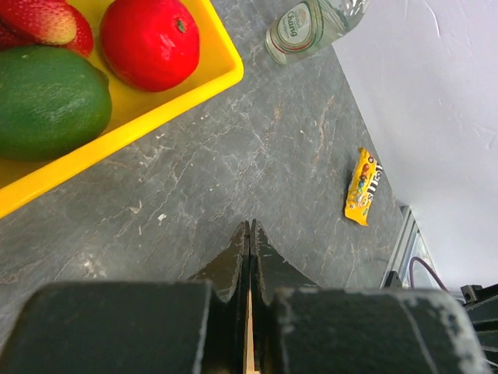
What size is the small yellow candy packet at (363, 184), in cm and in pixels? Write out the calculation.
Physical span: about 11.6 cm
Endpoints: (354, 220), (371, 156)
Span in the image = sqrt((371 - 354)^2 + (220 - 156)^2) = 66 px
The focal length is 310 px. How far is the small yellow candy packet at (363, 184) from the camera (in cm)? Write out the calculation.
Distance from the camera = focal length * physical span / span in the image = 310 * 11.6 / 66 = 54.5 cm
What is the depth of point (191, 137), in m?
0.31
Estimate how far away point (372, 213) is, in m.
0.59
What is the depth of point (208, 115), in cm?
33.4
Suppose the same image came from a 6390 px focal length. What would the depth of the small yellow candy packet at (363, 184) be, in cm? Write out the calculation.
Distance from the camera = focal length * physical span / span in the image = 6390 * 11.6 / 66 = 1123.1 cm
